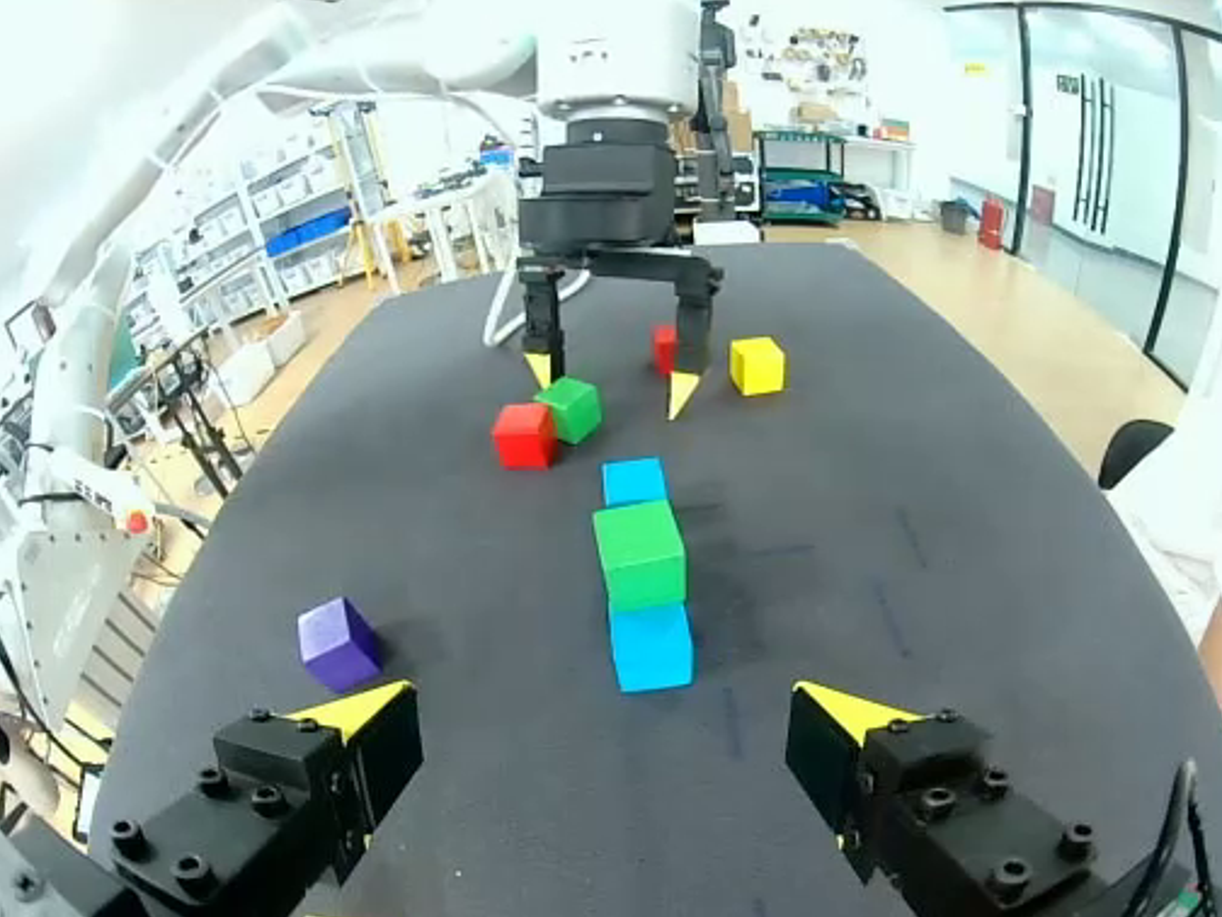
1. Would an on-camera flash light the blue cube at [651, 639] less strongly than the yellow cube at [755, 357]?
no
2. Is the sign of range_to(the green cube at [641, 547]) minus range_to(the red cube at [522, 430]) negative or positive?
negative
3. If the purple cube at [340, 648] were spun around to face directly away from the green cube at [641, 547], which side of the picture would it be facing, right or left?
left
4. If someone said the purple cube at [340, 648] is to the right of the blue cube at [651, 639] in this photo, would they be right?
no
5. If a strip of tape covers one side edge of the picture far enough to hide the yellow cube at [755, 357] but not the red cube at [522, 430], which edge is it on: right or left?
right
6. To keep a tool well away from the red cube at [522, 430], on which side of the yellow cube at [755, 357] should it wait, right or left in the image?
right
